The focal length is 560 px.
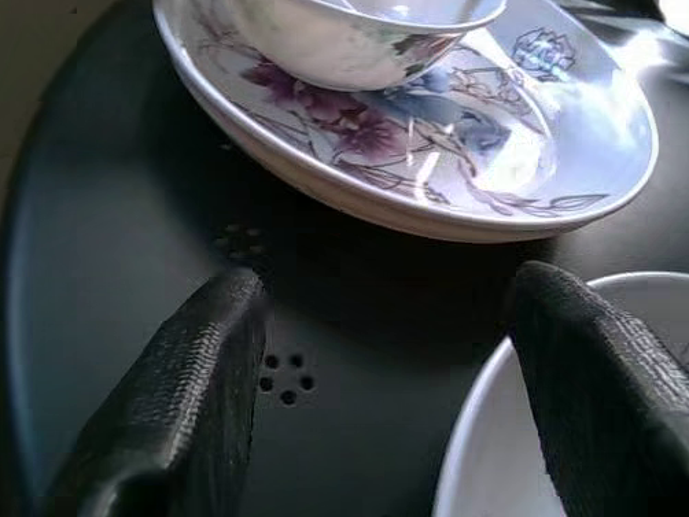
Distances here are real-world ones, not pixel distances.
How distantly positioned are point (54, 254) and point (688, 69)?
44.1 cm

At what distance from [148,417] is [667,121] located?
1.180 feet

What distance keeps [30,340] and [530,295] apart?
4.85 inches

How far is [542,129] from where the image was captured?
0.847 feet

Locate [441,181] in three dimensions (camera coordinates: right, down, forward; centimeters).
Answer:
(3.8, -3.0, 21.6)

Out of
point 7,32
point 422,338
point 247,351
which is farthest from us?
point 7,32

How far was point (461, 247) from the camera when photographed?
20.9 cm

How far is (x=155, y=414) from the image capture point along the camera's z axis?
61 millimetres

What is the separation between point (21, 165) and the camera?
0.591 feet

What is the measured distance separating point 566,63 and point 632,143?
68 millimetres

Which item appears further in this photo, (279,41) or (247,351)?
(279,41)

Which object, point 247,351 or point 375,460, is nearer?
point 247,351

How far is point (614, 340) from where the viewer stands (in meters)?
0.07

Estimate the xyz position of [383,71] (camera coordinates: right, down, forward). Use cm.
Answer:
(1.5, -7.1, 20.9)

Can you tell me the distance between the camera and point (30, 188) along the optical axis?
174 mm

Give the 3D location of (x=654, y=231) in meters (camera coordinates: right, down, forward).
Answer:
(0.142, -0.013, 0.254)

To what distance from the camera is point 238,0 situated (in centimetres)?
19.2

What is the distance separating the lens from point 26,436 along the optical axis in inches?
4.98

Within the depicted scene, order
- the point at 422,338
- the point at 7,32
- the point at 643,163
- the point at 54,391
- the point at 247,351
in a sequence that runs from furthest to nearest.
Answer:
the point at 7,32
the point at 643,163
the point at 422,338
the point at 54,391
the point at 247,351

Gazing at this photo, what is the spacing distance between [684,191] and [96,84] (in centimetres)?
28.0

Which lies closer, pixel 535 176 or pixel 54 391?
pixel 54 391

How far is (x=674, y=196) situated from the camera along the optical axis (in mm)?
278

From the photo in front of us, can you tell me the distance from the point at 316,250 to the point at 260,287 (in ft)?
0.28
